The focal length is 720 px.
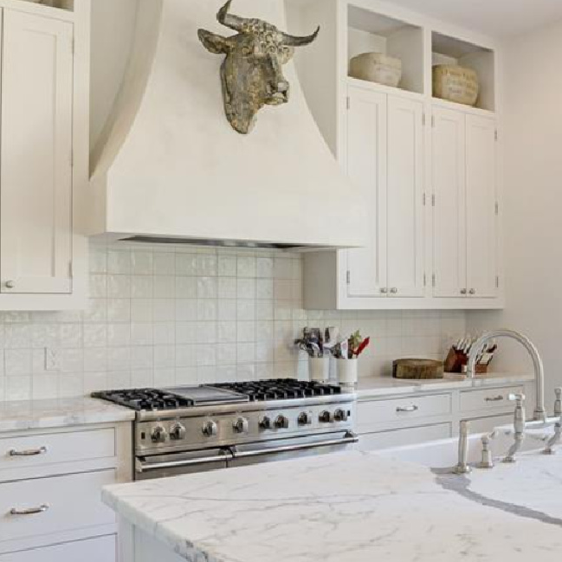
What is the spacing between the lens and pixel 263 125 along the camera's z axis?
3.57m

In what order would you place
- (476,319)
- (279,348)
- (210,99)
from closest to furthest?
(210,99) < (279,348) < (476,319)

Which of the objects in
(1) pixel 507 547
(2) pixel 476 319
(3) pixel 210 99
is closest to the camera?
(1) pixel 507 547

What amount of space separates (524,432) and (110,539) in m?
1.82

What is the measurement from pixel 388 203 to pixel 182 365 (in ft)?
4.96

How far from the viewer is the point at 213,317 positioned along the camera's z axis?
12.7 ft

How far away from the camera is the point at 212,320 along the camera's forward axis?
3.88m

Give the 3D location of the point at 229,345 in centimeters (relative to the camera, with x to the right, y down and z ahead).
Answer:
(-28, 36, 392)

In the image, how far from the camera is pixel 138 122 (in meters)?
3.20

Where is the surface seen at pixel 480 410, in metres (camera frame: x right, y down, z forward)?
(1.19, 0.77, 4.20)

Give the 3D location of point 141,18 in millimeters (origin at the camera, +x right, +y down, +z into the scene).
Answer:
(-676, -1275, 3644)

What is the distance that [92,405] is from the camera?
3100 mm

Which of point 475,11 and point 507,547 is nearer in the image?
point 507,547

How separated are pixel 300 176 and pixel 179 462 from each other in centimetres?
150

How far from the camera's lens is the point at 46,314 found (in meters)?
3.42

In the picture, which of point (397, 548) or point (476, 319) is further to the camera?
point (476, 319)

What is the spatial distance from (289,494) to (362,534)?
31 cm

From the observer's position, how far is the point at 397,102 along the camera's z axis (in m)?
4.24

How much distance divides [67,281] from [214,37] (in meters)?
1.30

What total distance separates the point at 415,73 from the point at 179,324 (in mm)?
2079

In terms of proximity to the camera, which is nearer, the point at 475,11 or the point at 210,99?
the point at 210,99

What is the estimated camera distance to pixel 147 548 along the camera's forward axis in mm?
1514

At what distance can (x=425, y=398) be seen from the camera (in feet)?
13.0
